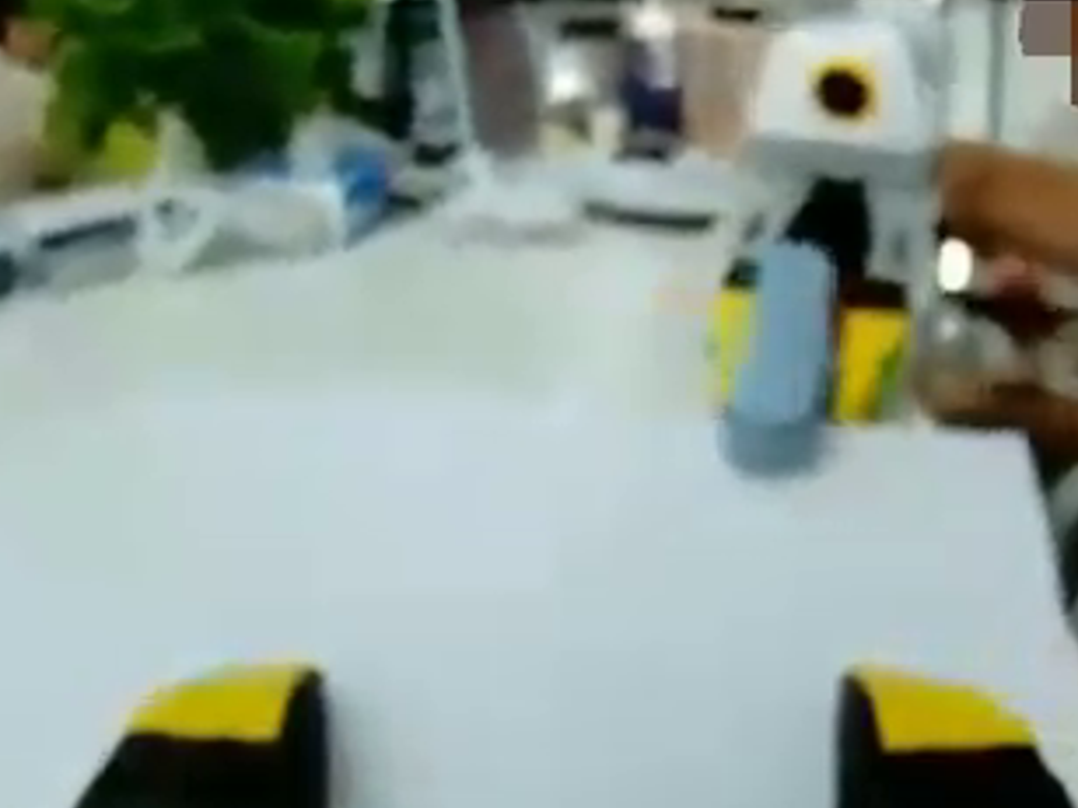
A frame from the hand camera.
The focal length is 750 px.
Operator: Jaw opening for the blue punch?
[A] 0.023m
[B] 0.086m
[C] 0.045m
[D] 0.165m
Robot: [A] 0.023m
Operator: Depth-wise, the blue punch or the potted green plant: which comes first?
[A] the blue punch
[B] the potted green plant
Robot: [A] the blue punch
